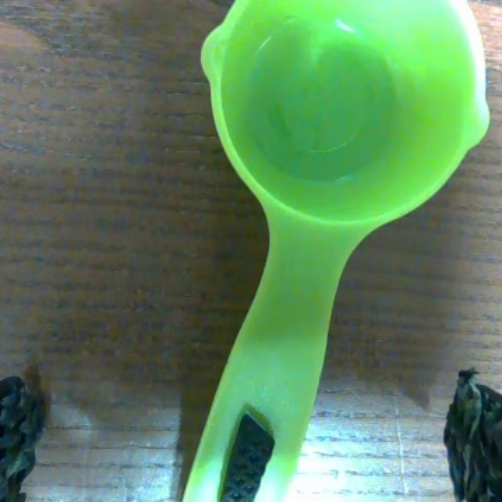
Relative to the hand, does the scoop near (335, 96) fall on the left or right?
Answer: Pretty sure it's right.
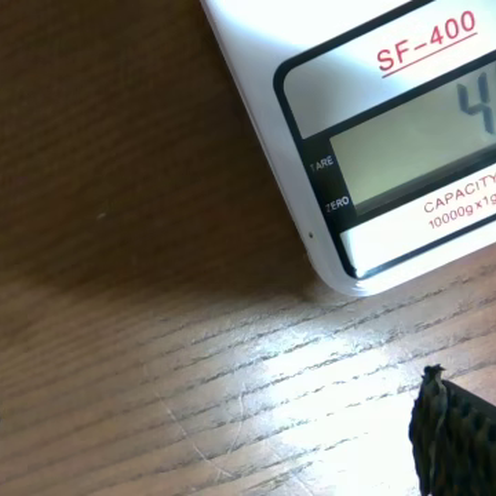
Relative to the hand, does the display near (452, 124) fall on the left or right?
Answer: Pretty sure it's right.
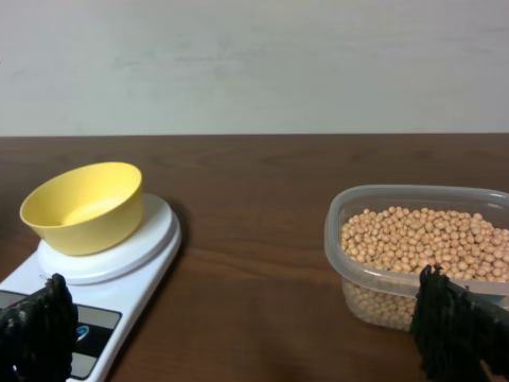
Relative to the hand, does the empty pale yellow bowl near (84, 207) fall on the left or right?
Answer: Pretty sure it's left.
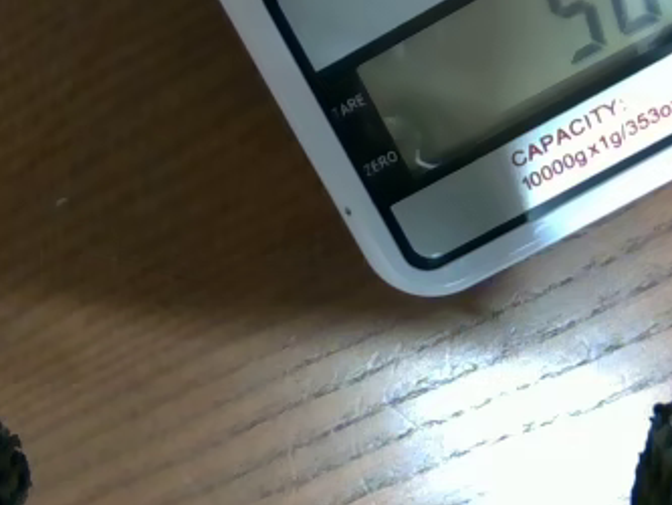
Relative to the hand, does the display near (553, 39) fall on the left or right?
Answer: Pretty sure it's right.
